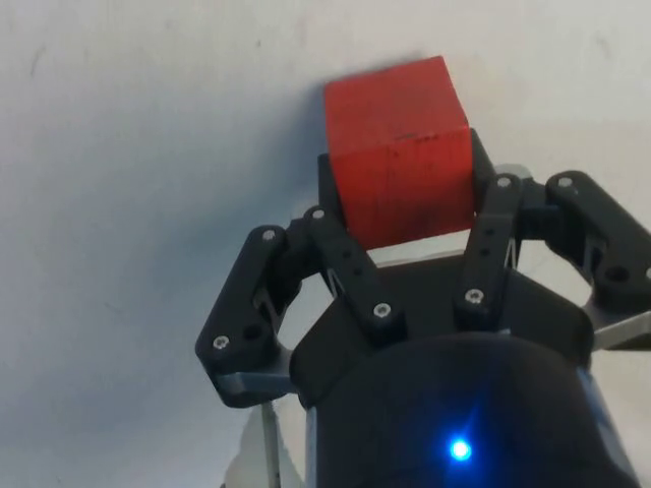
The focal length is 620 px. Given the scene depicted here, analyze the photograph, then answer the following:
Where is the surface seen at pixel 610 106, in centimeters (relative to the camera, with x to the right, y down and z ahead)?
(12.9, -6.8, 28.4)

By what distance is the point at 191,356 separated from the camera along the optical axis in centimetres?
34.9

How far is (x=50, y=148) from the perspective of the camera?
0.830ft

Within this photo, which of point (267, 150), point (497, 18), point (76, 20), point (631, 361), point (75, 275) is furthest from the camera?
point (631, 361)

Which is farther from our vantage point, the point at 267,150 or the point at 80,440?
the point at 80,440

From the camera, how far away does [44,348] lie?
32.5 centimetres

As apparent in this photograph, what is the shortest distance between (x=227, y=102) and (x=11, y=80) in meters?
0.079

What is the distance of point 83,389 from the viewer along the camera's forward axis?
35.2 cm

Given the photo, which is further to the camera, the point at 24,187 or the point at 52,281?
the point at 52,281

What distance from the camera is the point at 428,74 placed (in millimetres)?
239

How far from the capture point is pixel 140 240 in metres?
0.290

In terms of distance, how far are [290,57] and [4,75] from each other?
106mm

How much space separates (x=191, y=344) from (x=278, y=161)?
126 mm

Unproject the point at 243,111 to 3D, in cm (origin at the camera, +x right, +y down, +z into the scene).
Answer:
(-3.5, -5.9, 25.5)

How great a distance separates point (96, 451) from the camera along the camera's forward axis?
39.2 centimetres

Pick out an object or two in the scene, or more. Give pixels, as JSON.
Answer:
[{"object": "cube", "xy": [400, 148]}]

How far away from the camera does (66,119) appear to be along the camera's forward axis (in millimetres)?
246

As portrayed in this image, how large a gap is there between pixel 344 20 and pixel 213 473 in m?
0.321
